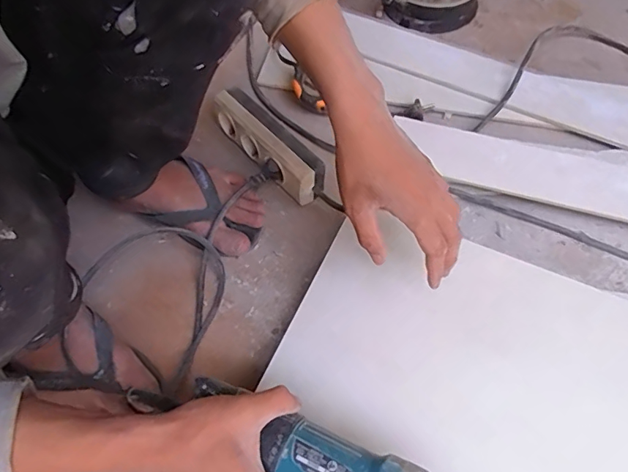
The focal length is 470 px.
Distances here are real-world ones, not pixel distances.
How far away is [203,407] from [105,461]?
72mm

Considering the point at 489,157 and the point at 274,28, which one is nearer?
the point at 274,28

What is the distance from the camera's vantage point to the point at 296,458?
345 mm

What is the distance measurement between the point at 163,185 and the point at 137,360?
0.659 feet

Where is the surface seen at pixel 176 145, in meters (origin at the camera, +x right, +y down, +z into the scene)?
(-0.130, -0.085, 0.446)

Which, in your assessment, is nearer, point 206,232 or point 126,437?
point 126,437

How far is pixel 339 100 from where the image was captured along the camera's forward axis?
0.373 m

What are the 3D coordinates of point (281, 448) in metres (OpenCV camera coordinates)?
(-0.024, 0.156, 0.349)

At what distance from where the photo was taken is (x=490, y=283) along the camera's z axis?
50.2cm

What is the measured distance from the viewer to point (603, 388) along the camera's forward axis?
17.38 inches

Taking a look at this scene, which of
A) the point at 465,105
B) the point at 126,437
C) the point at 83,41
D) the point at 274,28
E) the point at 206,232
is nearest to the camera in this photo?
the point at 83,41

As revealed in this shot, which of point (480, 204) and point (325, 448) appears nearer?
point (325, 448)

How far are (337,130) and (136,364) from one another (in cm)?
32.0

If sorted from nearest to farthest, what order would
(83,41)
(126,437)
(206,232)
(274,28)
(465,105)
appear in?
(83,41) < (126,437) < (274,28) < (206,232) < (465,105)

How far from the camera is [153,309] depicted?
0.561m

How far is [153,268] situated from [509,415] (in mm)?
427

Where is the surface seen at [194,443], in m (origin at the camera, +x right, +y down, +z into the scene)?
(-0.083, 0.144, 0.330)

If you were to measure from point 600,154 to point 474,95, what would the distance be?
0.189m

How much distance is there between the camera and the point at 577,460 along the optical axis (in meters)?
0.411

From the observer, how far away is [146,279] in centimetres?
58.3

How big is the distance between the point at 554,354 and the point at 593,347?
0.039m

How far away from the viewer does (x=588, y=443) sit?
0.416 meters

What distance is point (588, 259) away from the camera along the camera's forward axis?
1.913ft
